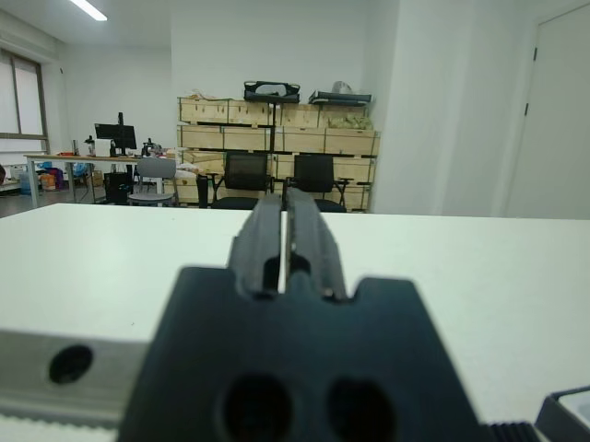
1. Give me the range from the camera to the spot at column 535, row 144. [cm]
Close to 190.3 centimetres.
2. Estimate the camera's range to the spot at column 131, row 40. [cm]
390.9 centimetres or so.
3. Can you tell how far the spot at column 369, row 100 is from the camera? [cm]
Looks like 265.3 centimetres.
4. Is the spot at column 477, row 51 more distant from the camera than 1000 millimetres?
Yes
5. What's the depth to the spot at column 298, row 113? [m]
Maybe 2.800 metres.
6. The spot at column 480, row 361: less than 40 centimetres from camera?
Yes
